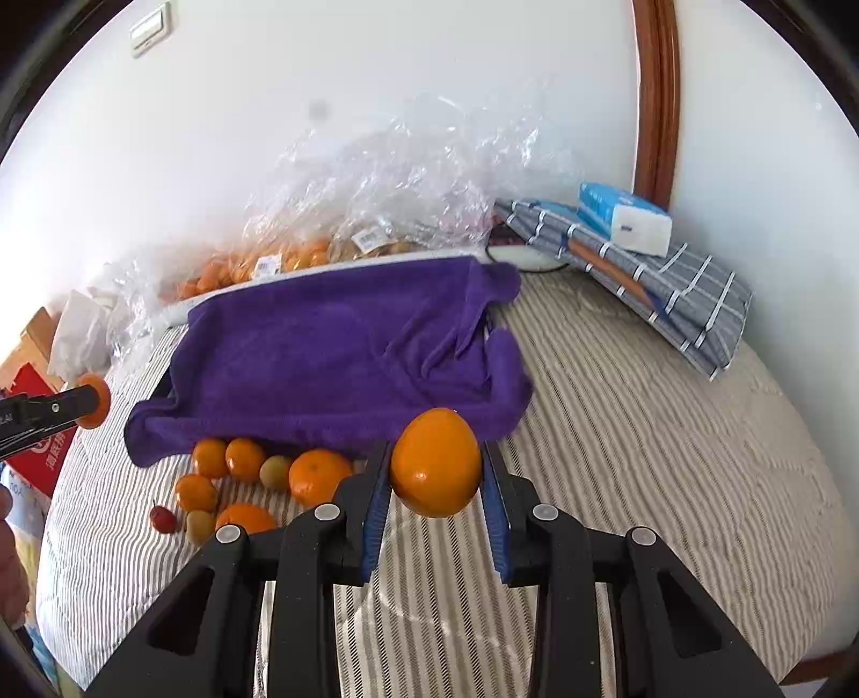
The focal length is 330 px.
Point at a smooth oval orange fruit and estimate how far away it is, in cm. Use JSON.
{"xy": [435, 462], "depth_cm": 9.8}
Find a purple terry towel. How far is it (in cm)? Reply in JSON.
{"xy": [333, 349], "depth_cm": 30.0}
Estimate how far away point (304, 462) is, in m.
0.189
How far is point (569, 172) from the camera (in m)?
0.451
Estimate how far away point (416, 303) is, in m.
0.333
